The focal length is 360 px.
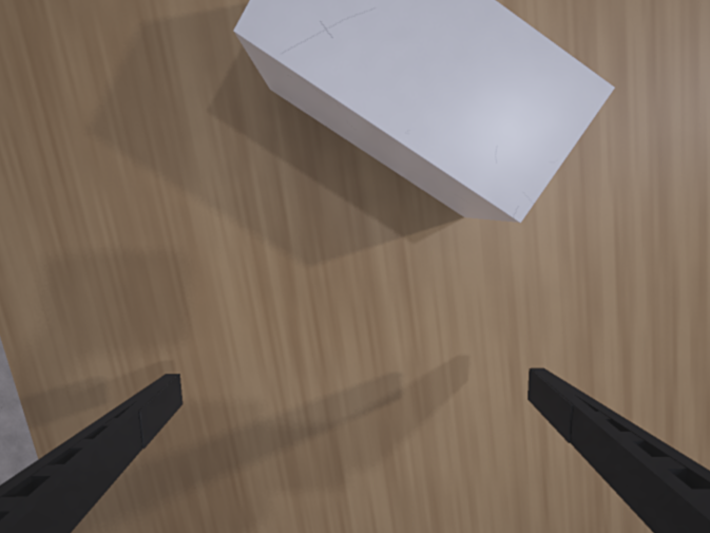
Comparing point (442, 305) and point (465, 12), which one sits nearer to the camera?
point (465, 12)

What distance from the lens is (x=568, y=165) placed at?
132 mm

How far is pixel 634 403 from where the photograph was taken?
0.484 ft

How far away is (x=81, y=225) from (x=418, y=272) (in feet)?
0.406

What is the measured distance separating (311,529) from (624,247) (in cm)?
16.6

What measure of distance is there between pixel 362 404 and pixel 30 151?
0.497 ft

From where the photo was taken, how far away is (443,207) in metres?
0.133

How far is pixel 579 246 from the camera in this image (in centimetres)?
13.6

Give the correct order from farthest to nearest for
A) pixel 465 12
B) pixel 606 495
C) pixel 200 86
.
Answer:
pixel 606 495 > pixel 200 86 > pixel 465 12

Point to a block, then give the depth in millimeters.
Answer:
(426, 82), 86 millimeters

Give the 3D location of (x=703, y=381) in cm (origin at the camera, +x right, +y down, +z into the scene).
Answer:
(13.7, 4.5, 14.7)

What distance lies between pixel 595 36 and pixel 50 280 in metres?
0.211

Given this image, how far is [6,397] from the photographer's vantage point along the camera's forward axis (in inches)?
33.81

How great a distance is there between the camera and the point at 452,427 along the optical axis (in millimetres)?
147

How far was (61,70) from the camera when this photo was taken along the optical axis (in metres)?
0.121

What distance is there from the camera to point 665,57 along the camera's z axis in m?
0.127

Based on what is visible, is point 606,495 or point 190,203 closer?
point 190,203

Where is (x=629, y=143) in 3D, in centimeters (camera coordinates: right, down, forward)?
(9.7, -4.4, 13.1)
